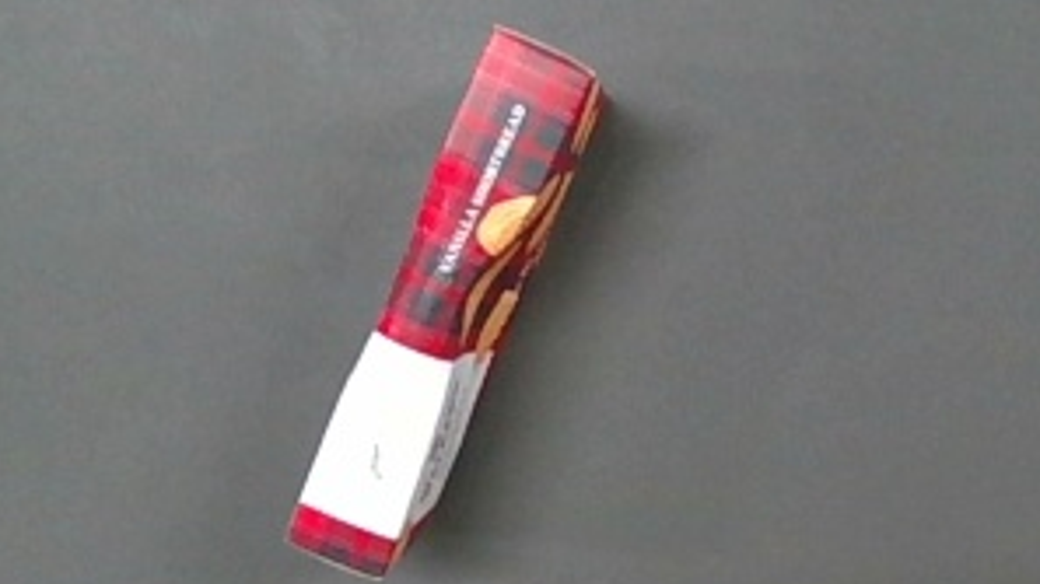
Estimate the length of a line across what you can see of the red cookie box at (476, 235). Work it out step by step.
Actual size ≈ 21.3 cm
Edge pixels: (340, 563), (554, 50)
Size in the image = √((554 − 340)² + (563 − 50)²) = 556 px
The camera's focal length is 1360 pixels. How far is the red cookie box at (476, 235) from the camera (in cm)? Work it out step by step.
Distance from the camera = focal length × actual size ÷ size in the image = 1360 × 21.3 ÷ 556 = 52.1 cm
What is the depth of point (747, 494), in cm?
61.9
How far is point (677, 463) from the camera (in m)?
0.618
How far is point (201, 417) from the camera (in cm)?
61.8
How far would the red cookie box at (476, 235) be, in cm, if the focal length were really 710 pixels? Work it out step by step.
Distance from the camera = focal length × actual size ÷ size in the image = 710 × 21.3 ÷ 556 = 27.2 cm
